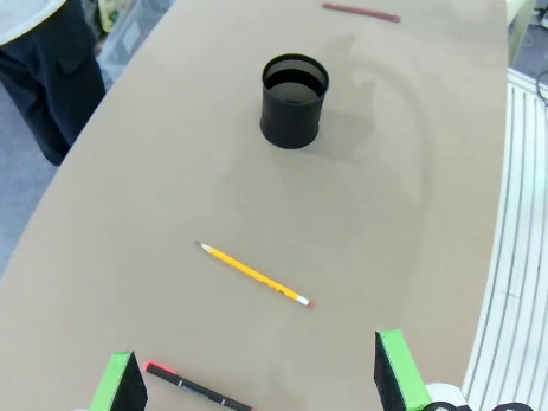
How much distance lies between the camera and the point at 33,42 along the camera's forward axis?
82.9cm

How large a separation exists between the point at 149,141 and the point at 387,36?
0.43m

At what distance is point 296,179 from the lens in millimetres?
564

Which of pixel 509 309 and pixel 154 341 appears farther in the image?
pixel 509 309

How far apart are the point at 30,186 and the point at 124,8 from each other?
0.92 m

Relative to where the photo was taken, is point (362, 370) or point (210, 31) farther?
point (210, 31)

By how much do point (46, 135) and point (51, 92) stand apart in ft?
1.11

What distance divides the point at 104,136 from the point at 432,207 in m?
0.47

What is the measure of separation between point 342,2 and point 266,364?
0.62m

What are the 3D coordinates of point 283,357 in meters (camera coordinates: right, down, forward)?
(0.012, 0.173, 0.471)

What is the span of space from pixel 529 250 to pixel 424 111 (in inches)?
12.89

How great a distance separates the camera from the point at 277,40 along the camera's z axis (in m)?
0.67

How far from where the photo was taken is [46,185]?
5.146 ft

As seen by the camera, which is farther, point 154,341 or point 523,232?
point 523,232

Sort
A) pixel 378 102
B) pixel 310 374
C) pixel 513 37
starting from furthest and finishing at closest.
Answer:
pixel 513 37 > pixel 378 102 > pixel 310 374

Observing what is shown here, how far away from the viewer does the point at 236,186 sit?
556 millimetres

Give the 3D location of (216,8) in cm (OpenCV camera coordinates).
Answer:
(-9.7, -34.5, 69.5)

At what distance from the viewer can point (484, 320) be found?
0.63m

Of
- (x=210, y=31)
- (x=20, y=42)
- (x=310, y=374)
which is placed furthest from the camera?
(x=20, y=42)

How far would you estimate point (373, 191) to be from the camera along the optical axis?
0.56m

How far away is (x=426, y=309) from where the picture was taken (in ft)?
1.64

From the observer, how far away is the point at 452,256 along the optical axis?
531 millimetres

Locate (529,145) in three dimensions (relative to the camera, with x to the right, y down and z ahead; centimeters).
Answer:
(53.2, -13.1, 78.1)
